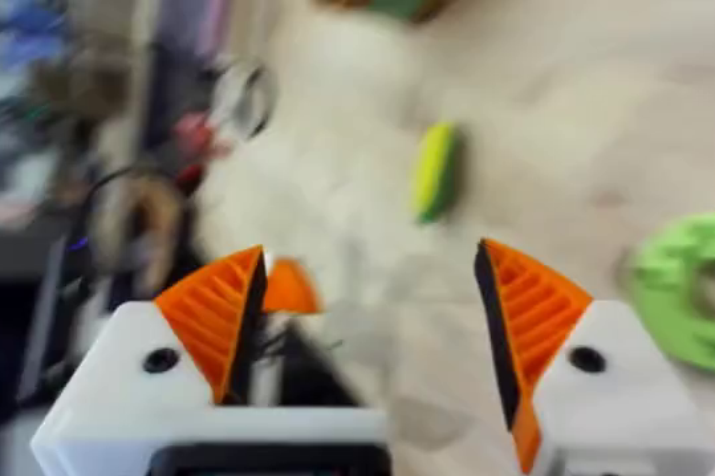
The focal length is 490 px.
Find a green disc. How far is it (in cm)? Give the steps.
Location: (702, 279)
Endpoints: (702, 216), (702, 366)
Size in the image = 366 - 216 = 150 px
Actual size ≈ 8.4 cm
Distance = focal length * actual size / size in the image = 490 * 8.4 / 150 = 27.4 cm
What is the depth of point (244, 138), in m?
0.835
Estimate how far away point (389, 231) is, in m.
0.521
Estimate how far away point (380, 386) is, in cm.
52.0
